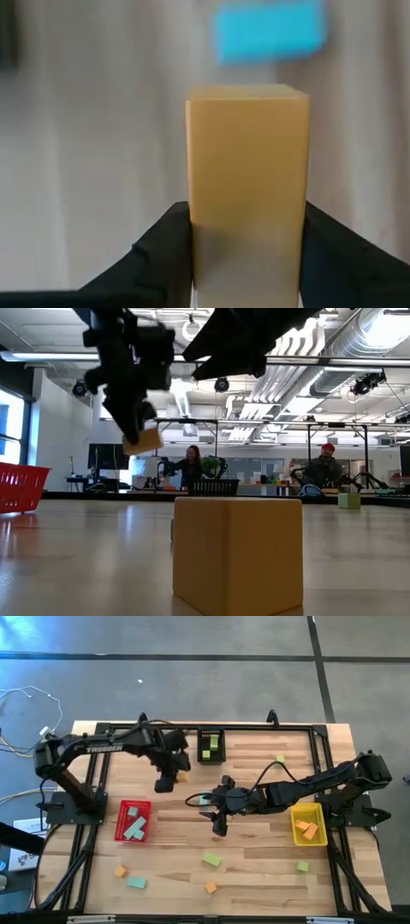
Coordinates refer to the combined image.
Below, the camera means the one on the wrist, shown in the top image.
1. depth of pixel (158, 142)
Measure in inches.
Maybe 8.3 in.
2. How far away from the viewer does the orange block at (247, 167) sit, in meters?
Around 0.090 m.
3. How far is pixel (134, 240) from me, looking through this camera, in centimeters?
It's about 21.0 cm away.
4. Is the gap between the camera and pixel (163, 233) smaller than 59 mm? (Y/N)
N
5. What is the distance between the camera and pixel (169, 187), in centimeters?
Pixel (169, 187) sits about 21.1 cm away.
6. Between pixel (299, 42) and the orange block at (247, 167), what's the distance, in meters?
I get 0.139 m.
